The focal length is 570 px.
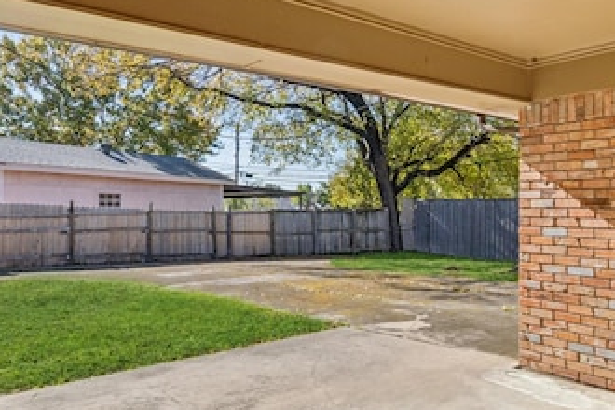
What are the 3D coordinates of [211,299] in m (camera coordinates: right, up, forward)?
(-1.23, -1.28, 8.01)

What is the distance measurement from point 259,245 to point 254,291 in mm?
7232

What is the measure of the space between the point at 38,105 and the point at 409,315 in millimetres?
21348

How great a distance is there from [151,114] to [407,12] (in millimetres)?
21543

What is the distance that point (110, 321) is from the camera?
21.9ft

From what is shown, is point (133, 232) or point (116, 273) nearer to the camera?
point (116, 273)

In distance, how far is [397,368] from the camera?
4330 millimetres

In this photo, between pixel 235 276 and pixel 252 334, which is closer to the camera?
pixel 252 334

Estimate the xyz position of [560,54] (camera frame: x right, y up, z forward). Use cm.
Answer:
(183, 109, 384)

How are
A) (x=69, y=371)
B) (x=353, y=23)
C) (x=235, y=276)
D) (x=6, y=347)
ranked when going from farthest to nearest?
(x=235, y=276)
(x=6, y=347)
(x=69, y=371)
(x=353, y=23)

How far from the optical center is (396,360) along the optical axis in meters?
4.55

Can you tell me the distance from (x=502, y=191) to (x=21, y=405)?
15.8 meters

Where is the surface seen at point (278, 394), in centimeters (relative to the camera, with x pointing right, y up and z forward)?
(-17, -127, 389)

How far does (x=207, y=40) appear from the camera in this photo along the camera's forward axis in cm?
295

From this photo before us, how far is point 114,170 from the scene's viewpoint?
669 inches

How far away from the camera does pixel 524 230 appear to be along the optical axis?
4.14 meters

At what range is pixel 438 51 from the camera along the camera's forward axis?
3.68 m

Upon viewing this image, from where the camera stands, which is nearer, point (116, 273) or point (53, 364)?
point (53, 364)

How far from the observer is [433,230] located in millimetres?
15862

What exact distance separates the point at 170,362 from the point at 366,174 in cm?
1443

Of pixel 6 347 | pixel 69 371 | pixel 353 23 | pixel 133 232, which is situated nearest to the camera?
pixel 353 23

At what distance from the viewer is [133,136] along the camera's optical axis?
24.0 m

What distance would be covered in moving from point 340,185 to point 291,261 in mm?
6345
